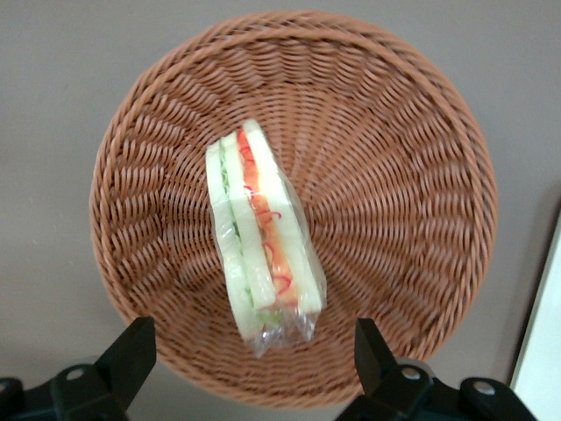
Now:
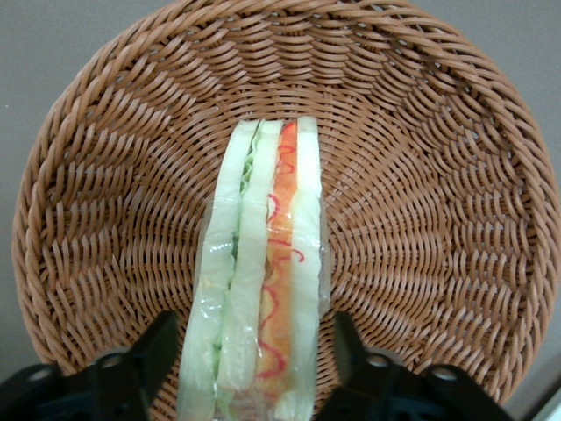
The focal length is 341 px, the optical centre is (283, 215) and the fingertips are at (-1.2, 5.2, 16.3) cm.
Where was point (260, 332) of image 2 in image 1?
[271, 271]
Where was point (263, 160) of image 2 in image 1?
[232, 165]
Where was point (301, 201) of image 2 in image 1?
[265, 180]
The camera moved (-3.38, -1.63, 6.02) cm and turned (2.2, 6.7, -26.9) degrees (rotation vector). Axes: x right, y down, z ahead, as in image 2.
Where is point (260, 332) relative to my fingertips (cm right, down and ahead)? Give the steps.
Match in image 1: (271, 271)
Lens distortion: small
Corrected for the turn = (271, 271) rotated by (-2.2, -6.7, 26.9) degrees = (204, 264)
Parallax in y = 264 - 332 = -68 px
Pixels from centre = 264 - 215 = 49 px
Depth = (focal length × move down - pixels from centre × move ahead) / parallax = (341 × (-1.63) - 49 × 6.02) / (-68) = (-555.83 - 294.98) / (-68) = -850.81 / (-68) = 12.5 cm
Right of the camera = (x - centre x) × depth / focal length = (260 - 283) × 12.5 / 341 = -0.8 cm
Down from the camera = (y - centre y) × depth / focal length = (332 - 215) × 12.5 / 341 = 4.3 cm
Offset = (right, down, depth) - fingertips = (-0.8, 4.3, 12.5) - (-1.2, 5.2, 16.3) = (0.4, -0.9, -3.8) cm
Is that point where the fingertips would close? maybe
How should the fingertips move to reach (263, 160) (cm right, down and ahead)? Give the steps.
Match in image 1: (232, 165)
Lens distortion: small
Corrected for the turn = (232, 165) rotated by (-2.2, -6.7, 26.9) degrees = (218, 150)
Parallax in x = 218 - 263 = -45 px
Pixels from centre = 218 - 283 = -65 px
Depth = (focal length × move right - pixels from centre × move ahead) / parallax = (341 × (-3.38) - (-65) × 6.02) / (-45) = (-1152.58 - (-391.3)) / (-45) = -761.28 / (-45) = 16.9 cm
Right of the camera = (x - centre x) × depth / focal length = (263 - 283) × 16.9 / 341 = -1.0 cm
Down from the camera = (y - centre y) × depth / focal length = (160 - 215) × 16.9 / 341 = -2.7 cm
Offset = (right, down, depth) - fingertips = (-1.0, -2.7, 16.9) - (-1.2, 5.2, 16.3) = (0.2, -7.9, 0.6) cm
Is that point where the fingertips would close? no
